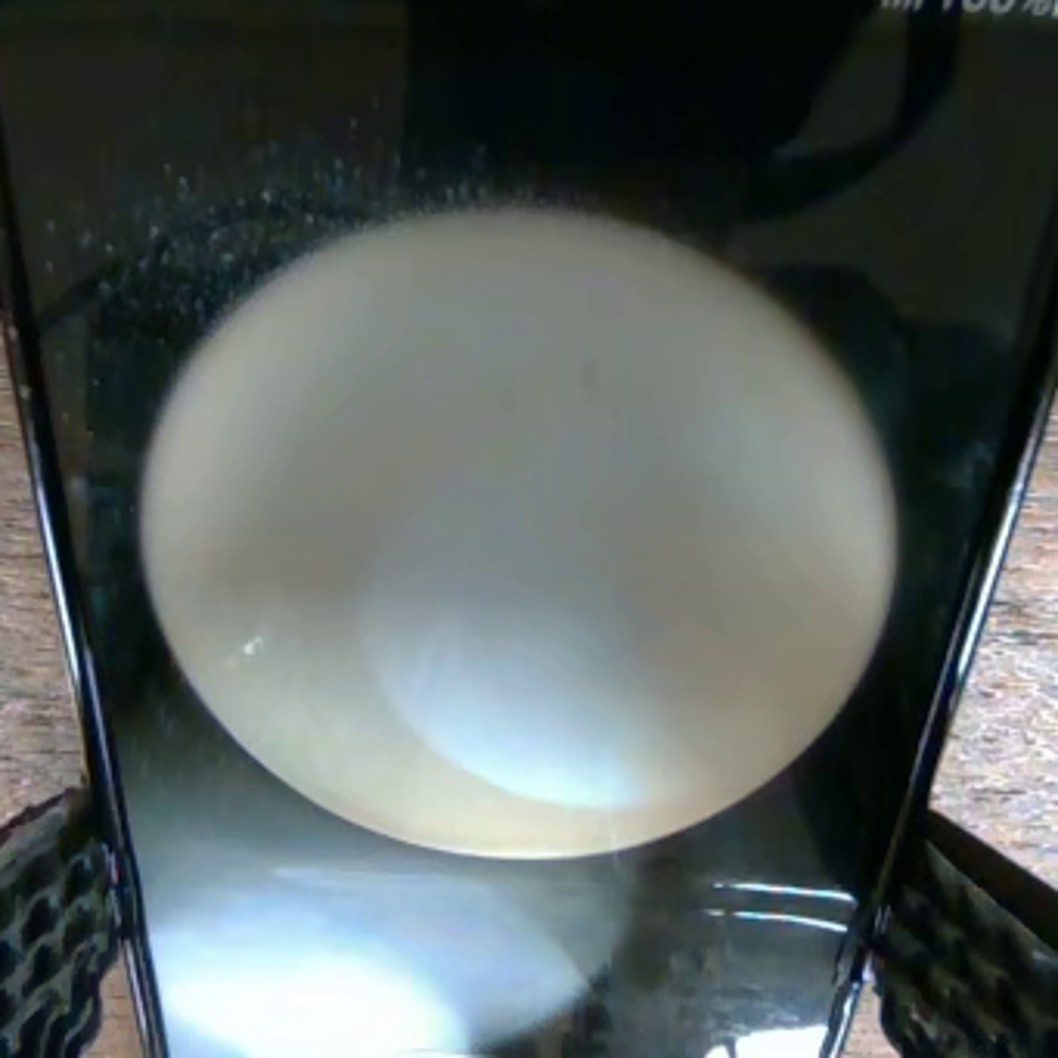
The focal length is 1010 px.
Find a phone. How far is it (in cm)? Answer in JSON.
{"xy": [839, 113], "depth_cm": 6.2}
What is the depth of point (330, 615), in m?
0.075
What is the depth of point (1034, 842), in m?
0.095
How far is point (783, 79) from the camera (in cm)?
6.2
